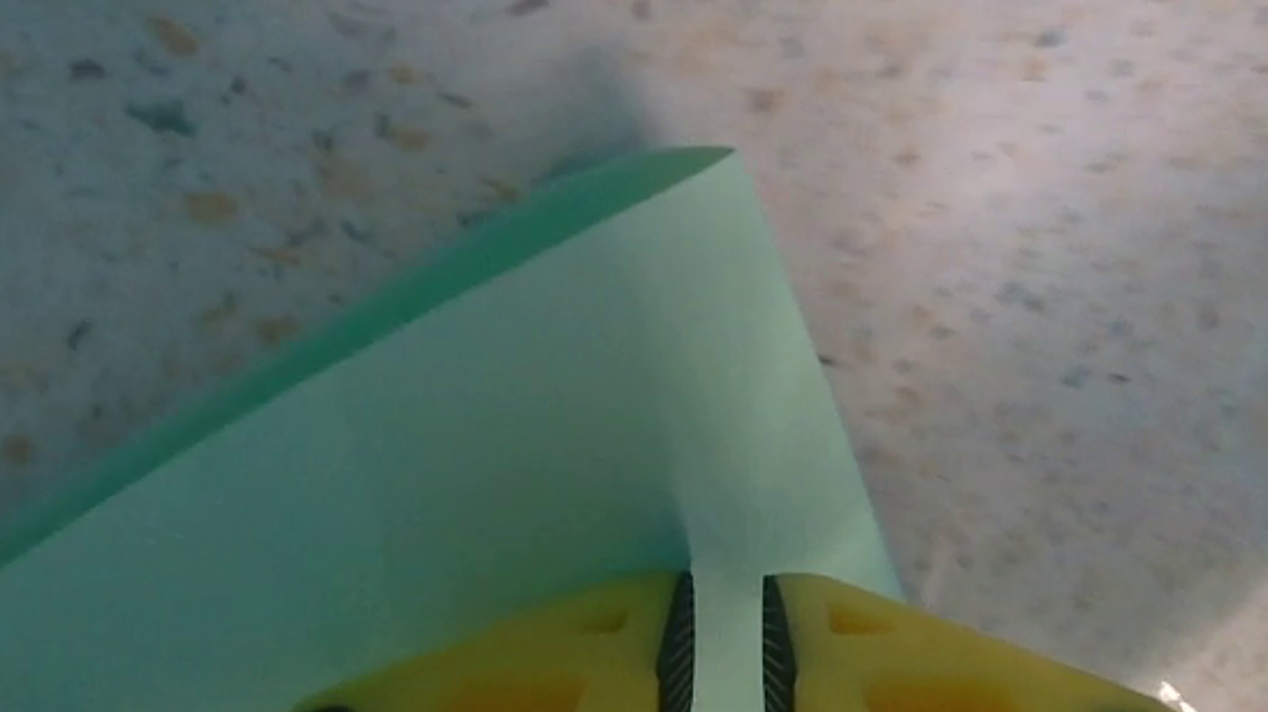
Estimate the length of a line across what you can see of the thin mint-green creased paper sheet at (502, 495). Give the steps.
Real span: about 8.1 cm
Edges: (73, 495), (865, 495)
Apparent span = 865 - 73 = 792 px
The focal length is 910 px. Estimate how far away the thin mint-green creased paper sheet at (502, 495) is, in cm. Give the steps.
Depth = focal length * real span / apparent span = 910 * 8.1 / 792 = 9.3 cm
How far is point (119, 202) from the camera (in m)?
0.059
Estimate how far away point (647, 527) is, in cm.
9.7
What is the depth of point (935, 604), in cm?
13.9
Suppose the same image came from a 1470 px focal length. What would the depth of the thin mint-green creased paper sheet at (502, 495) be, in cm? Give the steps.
Depth = focal length * real span / apparent span = 1470 * 8.1 / 792 = 15.0 cm
